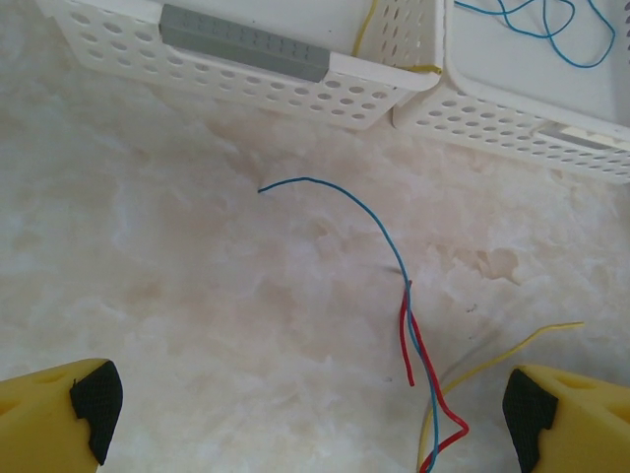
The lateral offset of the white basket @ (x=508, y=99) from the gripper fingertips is 11.3 centimeters right.
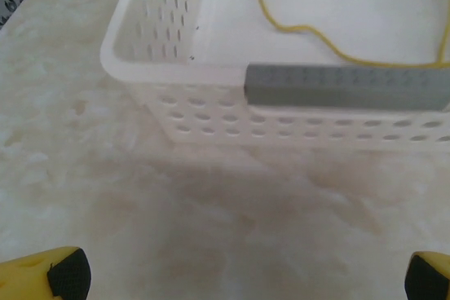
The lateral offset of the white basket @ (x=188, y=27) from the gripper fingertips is 4.3 centimeters left.
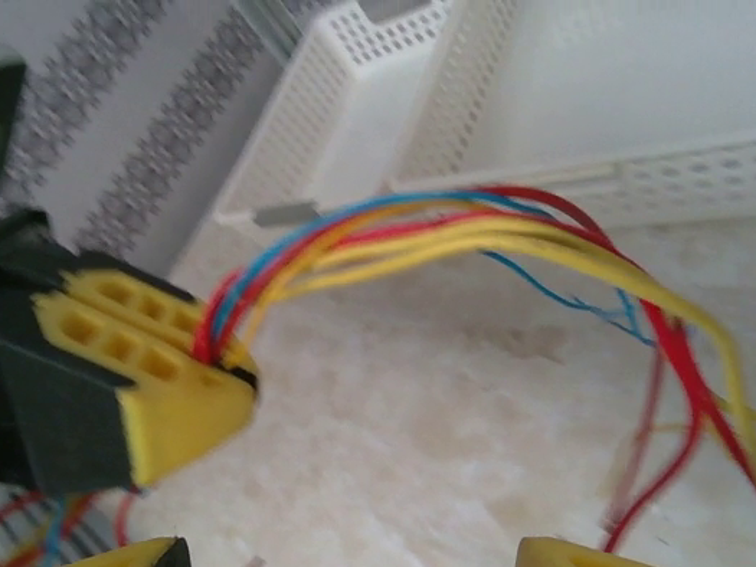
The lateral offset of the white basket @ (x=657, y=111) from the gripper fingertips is 22.6 centimeters right.
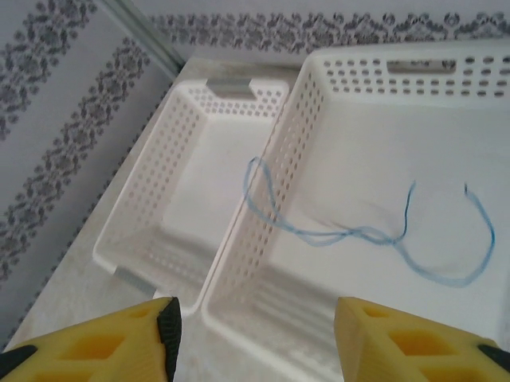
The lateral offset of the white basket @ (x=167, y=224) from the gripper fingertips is 13.8 centimeters left.
